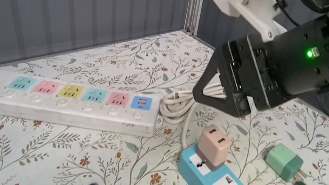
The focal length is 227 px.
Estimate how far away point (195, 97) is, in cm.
27.3
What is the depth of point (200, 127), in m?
0.44
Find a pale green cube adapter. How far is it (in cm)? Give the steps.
Pixel: (284, 163)
Edge pixels: (274, 171), (293, 151)
Span in pixels = √((293 − 274)² + (171 − 151)²) = 28 px
Actual span ≈ 4.6 cm
Depth = focal length × actual span ÷ span in pixels = 227 × 4.6 ÷ 28 = 37.3 cm
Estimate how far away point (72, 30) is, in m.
0.59
